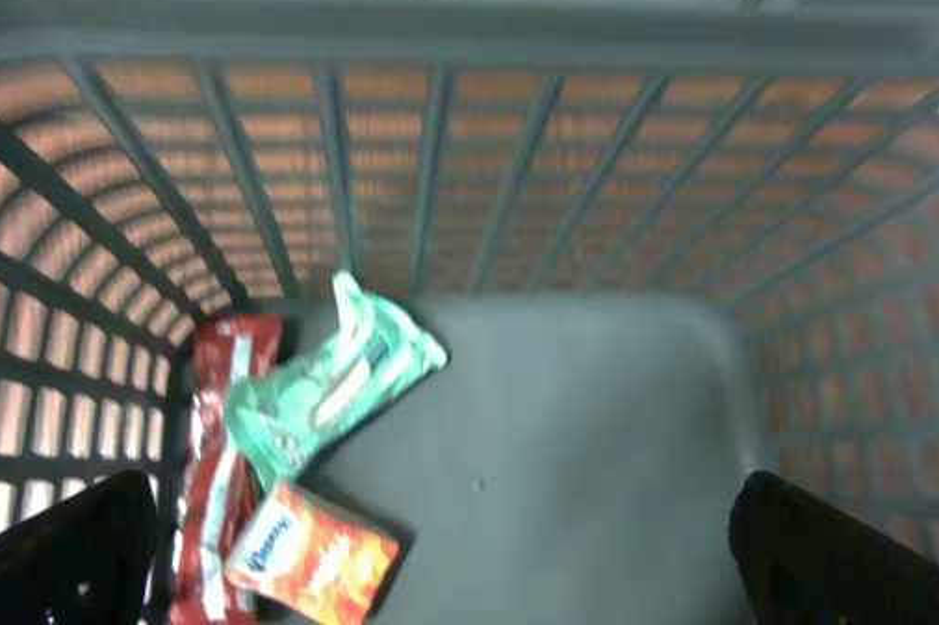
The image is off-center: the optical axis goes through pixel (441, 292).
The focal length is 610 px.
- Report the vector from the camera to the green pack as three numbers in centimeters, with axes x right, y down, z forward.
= -7.7, 6.2, 32.0
